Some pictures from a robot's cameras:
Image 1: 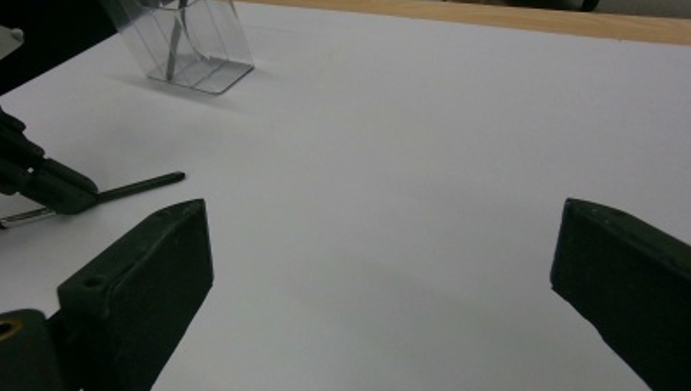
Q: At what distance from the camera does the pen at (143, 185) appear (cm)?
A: 29.5cm
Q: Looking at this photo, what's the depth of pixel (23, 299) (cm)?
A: 24.3cm
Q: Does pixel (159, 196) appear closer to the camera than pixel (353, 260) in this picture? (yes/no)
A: no
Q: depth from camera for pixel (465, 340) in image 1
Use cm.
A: 18.3cm
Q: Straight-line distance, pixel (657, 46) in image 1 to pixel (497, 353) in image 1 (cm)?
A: 31.2cm
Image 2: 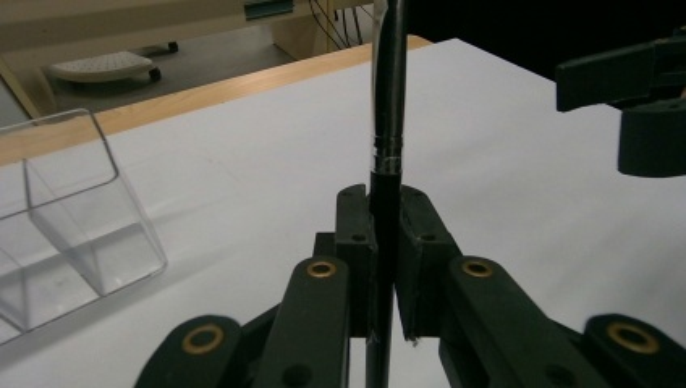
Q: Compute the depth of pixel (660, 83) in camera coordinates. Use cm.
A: 16.2cm
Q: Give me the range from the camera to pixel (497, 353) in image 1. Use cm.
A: 17.7cm
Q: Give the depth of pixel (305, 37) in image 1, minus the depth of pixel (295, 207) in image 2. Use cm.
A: 13.9cm
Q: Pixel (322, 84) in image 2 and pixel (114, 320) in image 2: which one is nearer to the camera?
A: pixel (114, 320) in image 2
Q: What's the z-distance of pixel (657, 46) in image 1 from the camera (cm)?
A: 31.7cm
